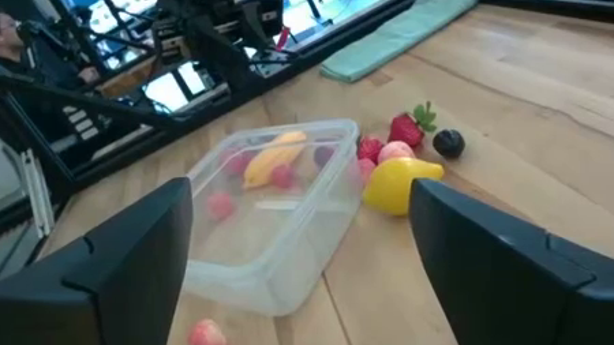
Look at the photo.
Looking at the image, how far left or right of the fingertips is the lemon at (399, 171)?
A. right 8.5 cm B. left 8.5 cm
A

Looking at the image, how far left or right of the fingertips is the strawberry at (407, 134)?
A. left 11.2 cm B. right 11.2 cm
B

The lemon at (399, 171): how far in front of the fingers, along the direction the hand points?
A. 20.6 cm B. 11.1 cm
A

After a 20 cm push forward along its pointing axis, is the end effector still shy of the strawberry at (407, 134)?
A. No B. Yes
B

